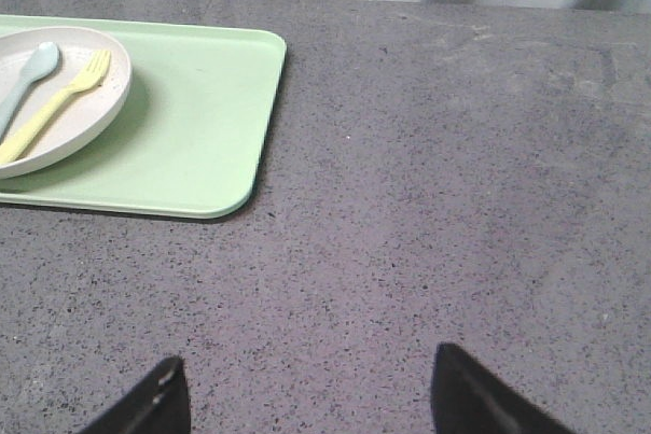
the tray located at (180, 150) side relative to gripper (left/right): left
remaining stroke from the fingertips to the tray located at (180, 150): 345 millimeters
